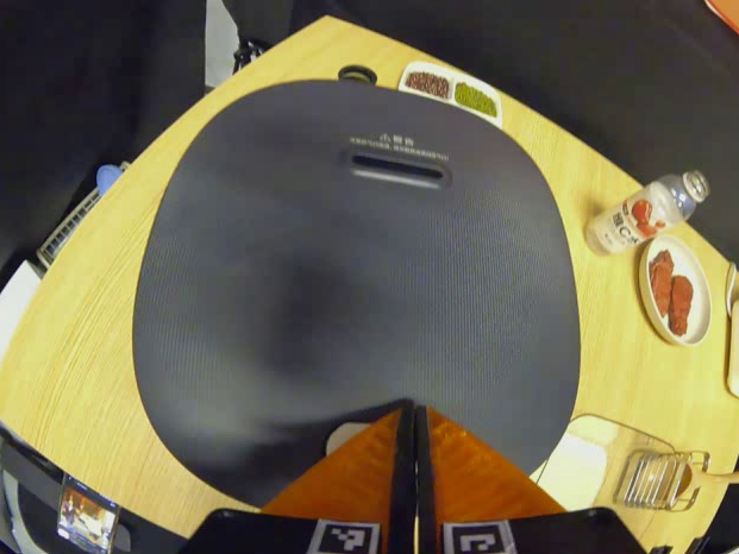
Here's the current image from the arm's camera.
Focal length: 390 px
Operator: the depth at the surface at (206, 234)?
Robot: around 144mm
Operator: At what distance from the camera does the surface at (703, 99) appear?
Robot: around 346mm
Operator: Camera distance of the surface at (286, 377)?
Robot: around 134mm
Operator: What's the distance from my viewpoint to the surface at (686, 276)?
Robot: around 476mm
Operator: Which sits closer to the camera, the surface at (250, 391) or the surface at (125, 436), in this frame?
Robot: the surface at (250, 391)
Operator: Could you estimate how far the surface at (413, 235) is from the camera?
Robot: around 165mm
